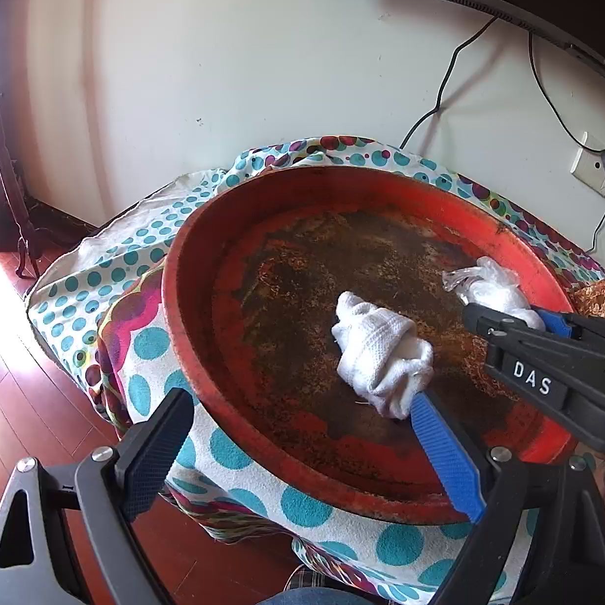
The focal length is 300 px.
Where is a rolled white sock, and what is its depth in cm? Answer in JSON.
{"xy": [379, 358], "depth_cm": 14.0}
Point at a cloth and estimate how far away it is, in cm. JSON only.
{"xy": [148, 339], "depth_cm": 17.2}
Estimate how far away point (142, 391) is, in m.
0.16
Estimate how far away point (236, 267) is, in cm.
22.6
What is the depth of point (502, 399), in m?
0.17
